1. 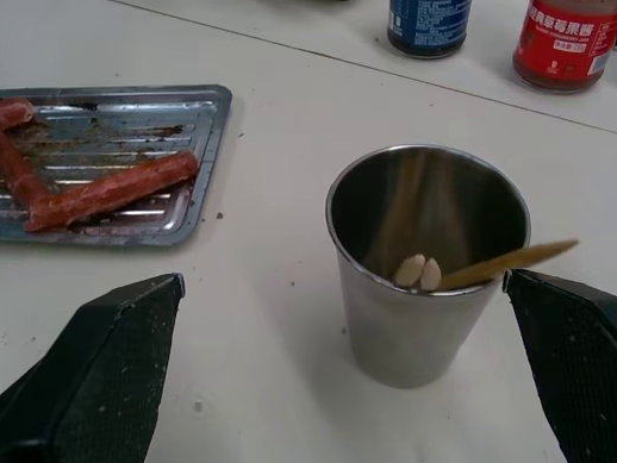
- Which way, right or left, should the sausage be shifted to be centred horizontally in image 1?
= right
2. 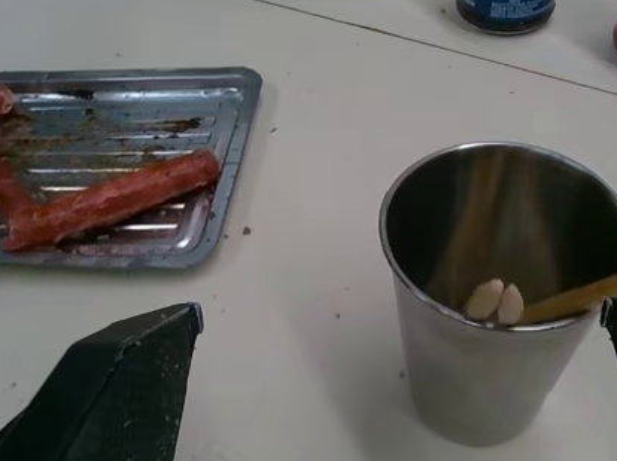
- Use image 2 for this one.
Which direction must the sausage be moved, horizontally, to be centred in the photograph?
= right
